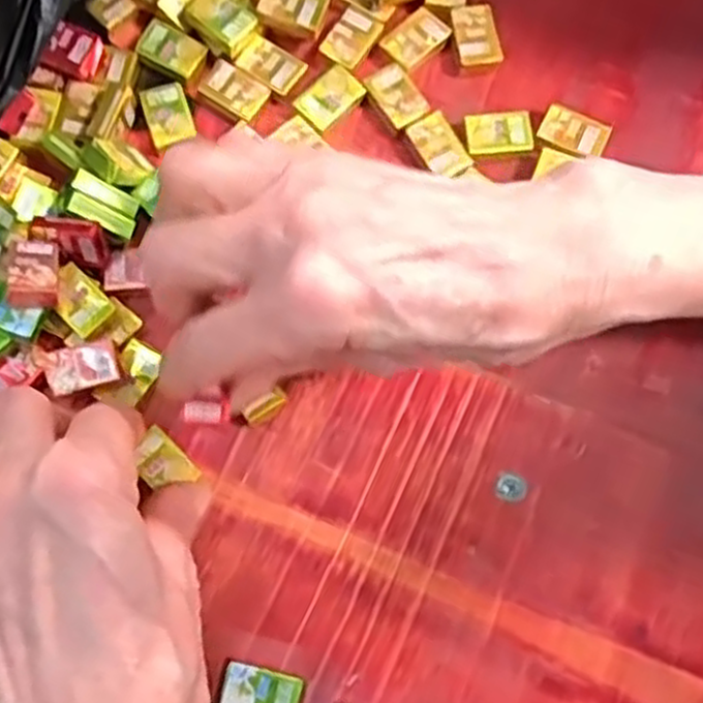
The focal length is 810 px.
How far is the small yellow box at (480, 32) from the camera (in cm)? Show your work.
Edge pixels: (470, 5), (484, 66)
True size ≈ 2.5 cm
Size in pixels = √((484 − 470)² + (66 − 5)²) = 63 px
Depth = focal length × true size ÷ size in pixels = 810 × 2.5 ÷ 63 = 32.1 cm
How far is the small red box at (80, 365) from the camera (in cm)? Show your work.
Edge pixels: (45, 377), (116, 358)
True size ≈ 2.6 cm
Size in pixels = √((116 − 45)² + (377 − 358)²) = 73 px
Depth = focal length × true size ÷ size in pixels = 810 × 2.6 ÷ 73 = 28.8 cm
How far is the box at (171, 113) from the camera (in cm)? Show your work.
Edge pixels: (158, 86), (176, 143)
True size ≈ 2.3 cm
Size in pixels = √((176 − 158)² + (143 − 86)²) = 60 px
Depth = focal length × true size ÷ size in pixels = 810 × 2.3 ÷ 60 = 31.0 cm
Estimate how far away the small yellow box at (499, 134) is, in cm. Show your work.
Edge pixels: (465, 137), (533, 131)
True size ≈ 2.6 cm
Size in pixels = √((533 − 465)² + (137 − 131)²) = 68 px
Depth = focal length × true size ÷ size in pixels = 810 × 2.6 ÷ 68 = 31.0 cm
